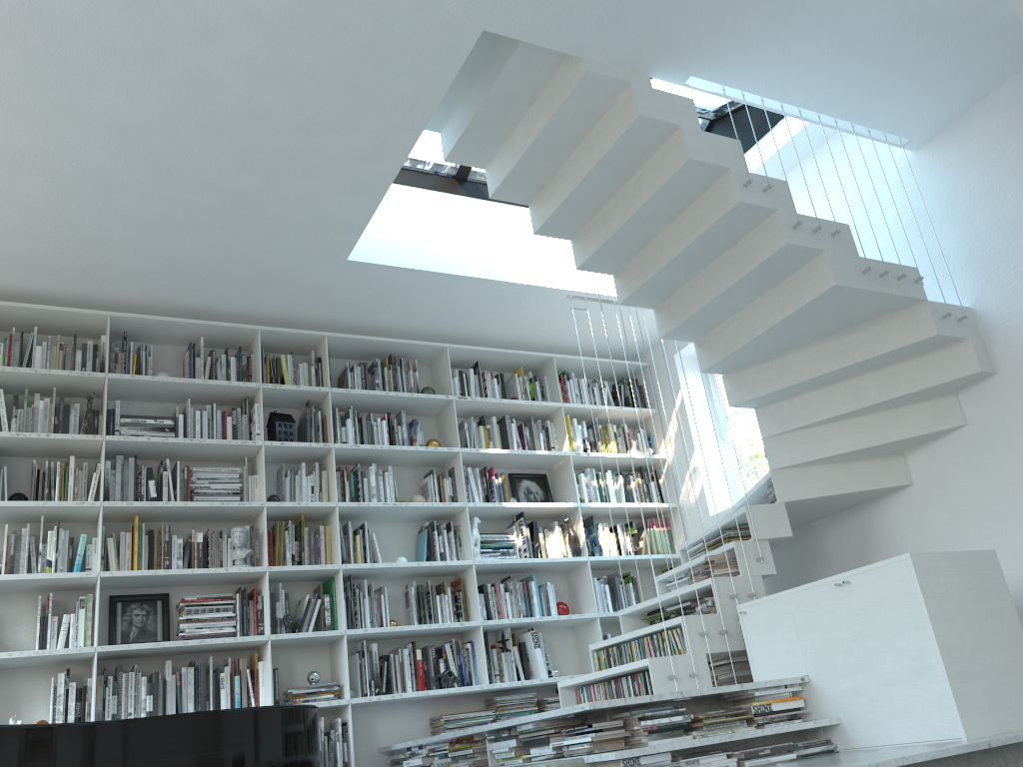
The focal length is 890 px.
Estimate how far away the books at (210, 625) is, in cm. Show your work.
Edges: (178, 624), (235, 625)
True size ≈ 30.9 cm
Size in pixels = sqrt((235 - 178)^2 + (625 - 624)^2) = 57 px
Distance from the camera = focal length * true size / size in pixels = 890 * 30.9 / 57 = 482.5 cm
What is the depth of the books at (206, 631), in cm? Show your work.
Edges: (177, 633), (236, 629)
True size ≈ 31.7 cm
Size in pixels = sqrt((236 - 177)^2 + (633 - 629)^2) = 59 px
Distance from the camera = focal length * true size / size in pixels = 890 * 31.7 / 59 = 478.2 cm
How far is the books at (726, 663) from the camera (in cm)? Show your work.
Edges: (708, 663), (748, 661)
True size ≈ 25.1 cm
Size in pixels = sqrt((748 - 708)^2 + (663 - 661)^2) = 40 px
Distance from the camera = focal length * true size / size in pixels = 890 * 25.1 / 40 = 558.5 cm
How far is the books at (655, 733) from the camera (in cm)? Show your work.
Edges: (628, 733), (690, 735)
True size ≈ 24.1 cm
Size in pixels = sqrt((690 - 628)^2 + (735 - 733)^2) = 62 px
Distance from the camera = focal length * true size / size in pixels = 890 * 24.1 / 62 = 346.0 cm
